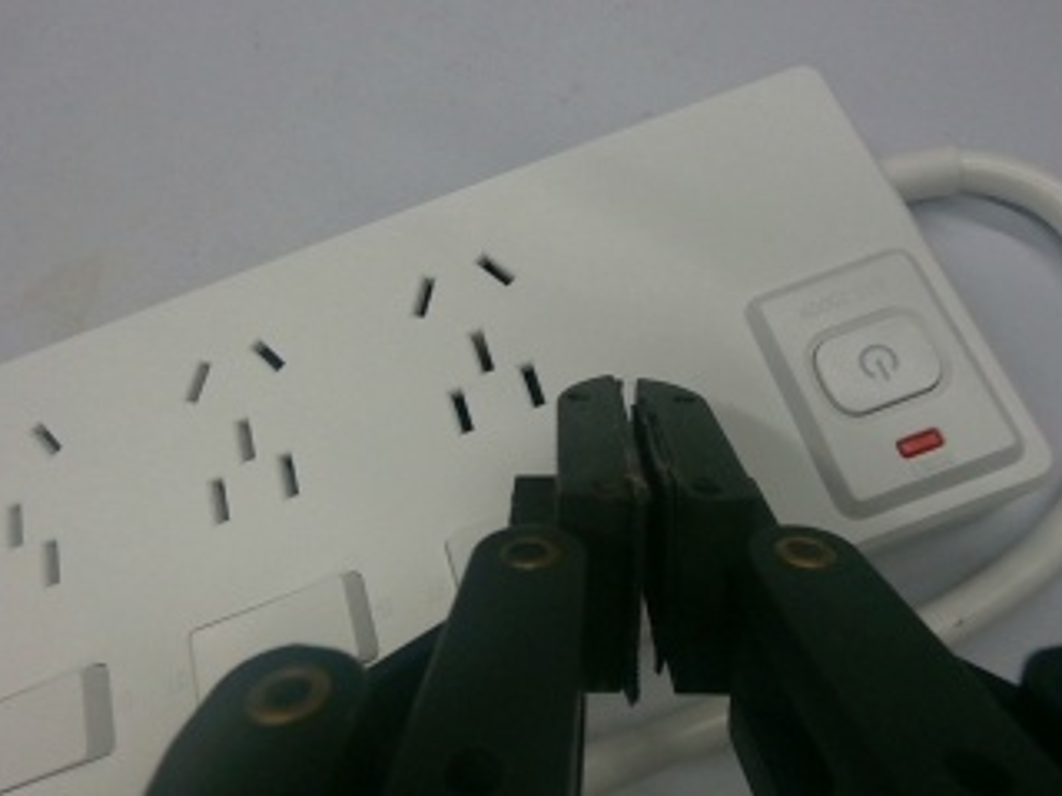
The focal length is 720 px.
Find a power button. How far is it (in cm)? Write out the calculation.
Pixel: (877, 359)
Endpoints: (825, 383), (930, 344)
Span in the image = sqrt((930 - 825)^2 + (383 - 344)^2) = 112 px
Real span ≈ 1.8 cm
Depth = focal length * real span / span in the image = 720 * 1.8 / 112 = 11.6 cm
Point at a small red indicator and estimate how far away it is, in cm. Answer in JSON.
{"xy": [924, 439], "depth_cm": 10.7}
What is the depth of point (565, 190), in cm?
13.2
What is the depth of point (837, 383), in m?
0.111
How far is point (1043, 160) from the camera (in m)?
0.147
